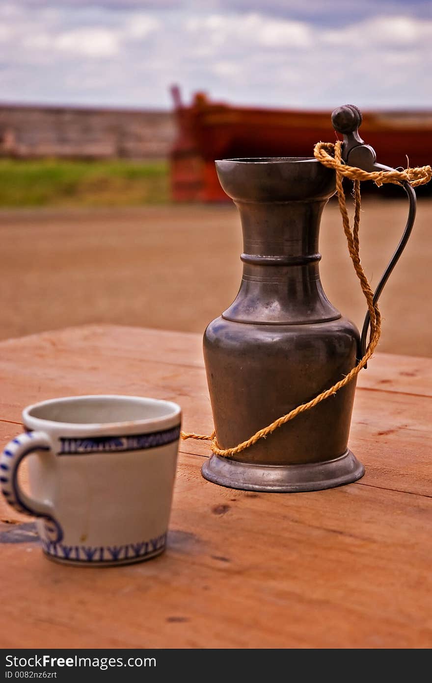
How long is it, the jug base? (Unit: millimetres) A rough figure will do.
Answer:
102
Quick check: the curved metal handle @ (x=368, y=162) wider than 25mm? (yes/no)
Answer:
Yes
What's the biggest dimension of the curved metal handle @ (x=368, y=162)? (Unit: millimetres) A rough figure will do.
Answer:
164
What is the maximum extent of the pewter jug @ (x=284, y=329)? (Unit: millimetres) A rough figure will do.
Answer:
245
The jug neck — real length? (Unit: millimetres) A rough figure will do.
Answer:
77
